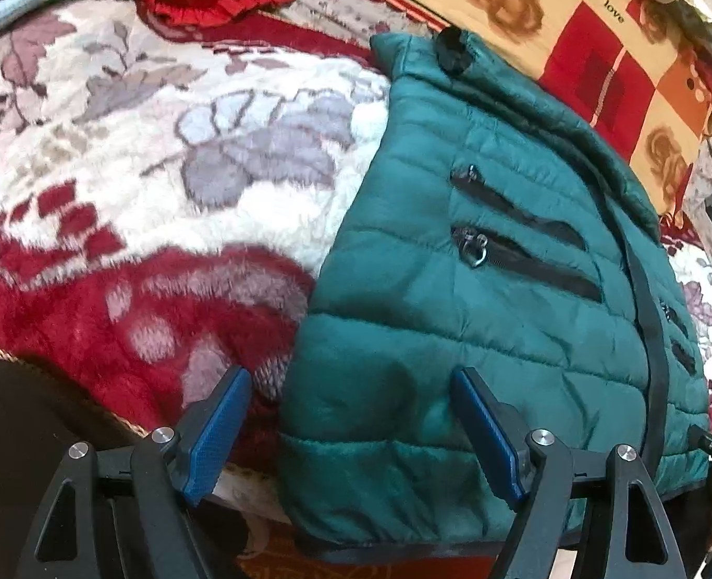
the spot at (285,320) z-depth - 12.9 cm
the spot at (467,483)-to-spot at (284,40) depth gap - 22.5 cm
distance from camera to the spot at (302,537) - 9.1 cm
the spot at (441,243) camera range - 14.3 cm
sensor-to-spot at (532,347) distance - 12.8 cm
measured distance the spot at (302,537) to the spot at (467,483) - 6.6 cm
